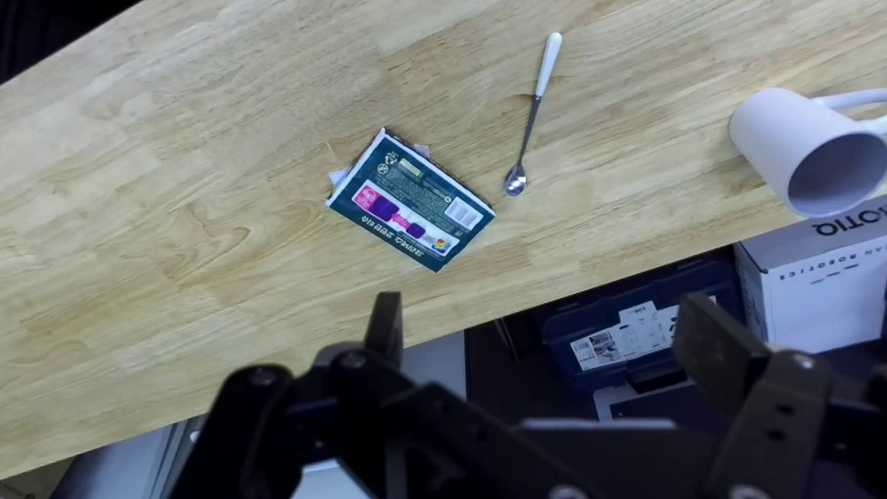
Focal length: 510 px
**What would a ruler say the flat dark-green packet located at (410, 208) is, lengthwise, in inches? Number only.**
6

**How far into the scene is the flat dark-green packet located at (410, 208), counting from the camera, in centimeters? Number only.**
57

